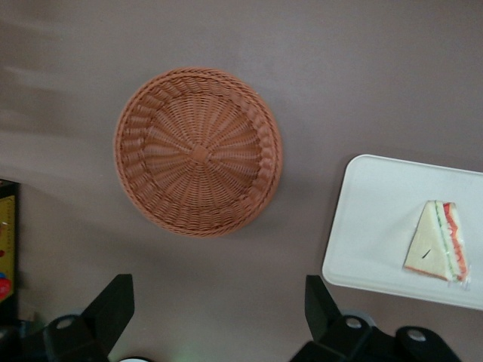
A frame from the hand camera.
In the plane perpendicular to the gripper's axis, the tool must move to align with the basket at (198, 150) by 6.9 centimetres left and 5.2 centimetres up.
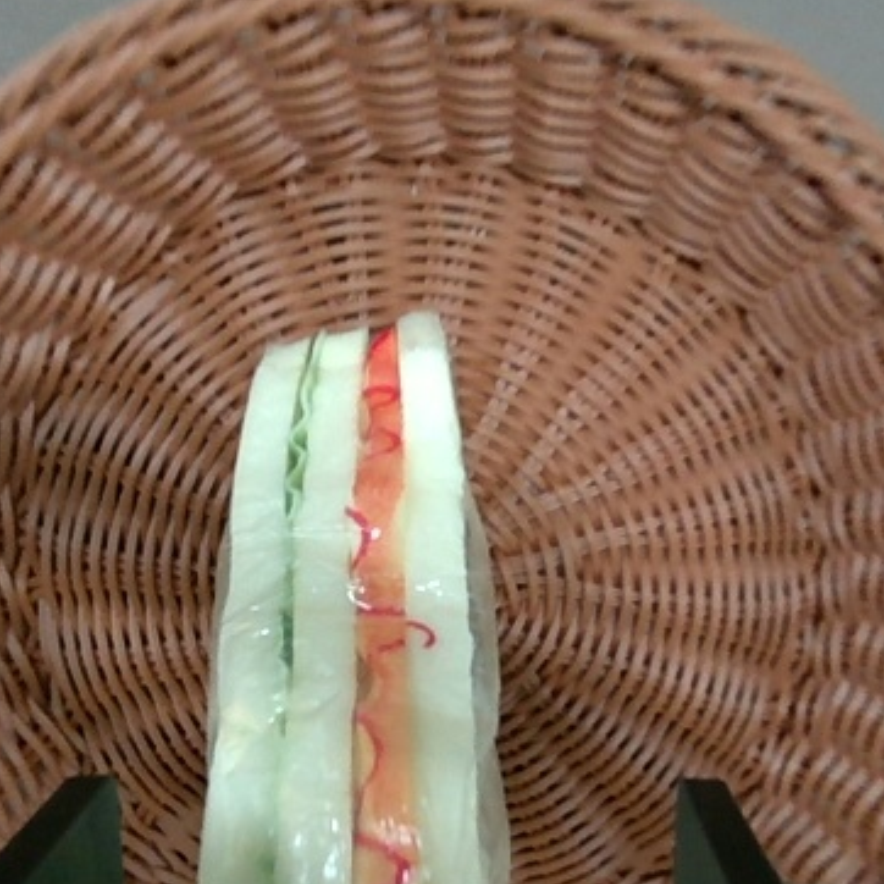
In the plane perpendicular to the gripper's axis, the tool must move to align with the reddish-brown wicker basket at (765, 482) by 9.0 centimetres right and 3.9 centimetres up.
